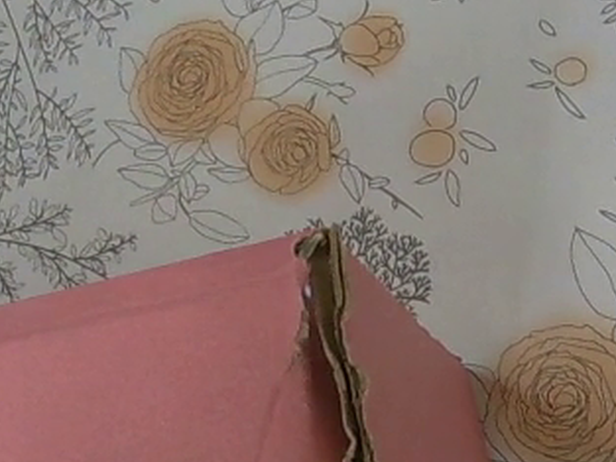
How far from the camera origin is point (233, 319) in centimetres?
7.6

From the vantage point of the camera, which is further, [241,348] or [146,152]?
[146,152]

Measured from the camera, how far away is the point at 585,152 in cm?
20.2

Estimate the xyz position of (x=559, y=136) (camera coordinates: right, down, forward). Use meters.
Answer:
(0.068, -0.025, 0.205)

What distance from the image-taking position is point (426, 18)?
0.746 feet

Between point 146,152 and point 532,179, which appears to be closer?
point 532,179

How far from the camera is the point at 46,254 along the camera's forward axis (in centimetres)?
24.9

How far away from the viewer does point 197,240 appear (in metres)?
0.23

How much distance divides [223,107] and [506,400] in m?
0.12

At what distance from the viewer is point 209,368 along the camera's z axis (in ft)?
0.24

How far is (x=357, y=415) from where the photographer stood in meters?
0.07

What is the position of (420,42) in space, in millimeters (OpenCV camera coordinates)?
(33, -54, 226)

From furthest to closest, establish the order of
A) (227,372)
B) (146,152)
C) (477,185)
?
(146,152) → (477,185) → (227,372)

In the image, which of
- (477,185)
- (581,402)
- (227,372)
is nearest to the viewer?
(227,372)

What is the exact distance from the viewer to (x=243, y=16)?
0.813 ft

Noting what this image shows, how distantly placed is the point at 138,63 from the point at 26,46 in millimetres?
45

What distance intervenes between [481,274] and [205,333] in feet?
0.45

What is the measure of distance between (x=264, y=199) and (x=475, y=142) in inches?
2.46

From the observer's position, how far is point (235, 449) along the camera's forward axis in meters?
0.07

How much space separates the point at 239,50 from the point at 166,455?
189mm

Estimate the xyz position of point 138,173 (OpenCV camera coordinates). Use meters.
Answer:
(-0.052, -0.017, 0.245)

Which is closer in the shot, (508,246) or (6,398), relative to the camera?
(6,398)
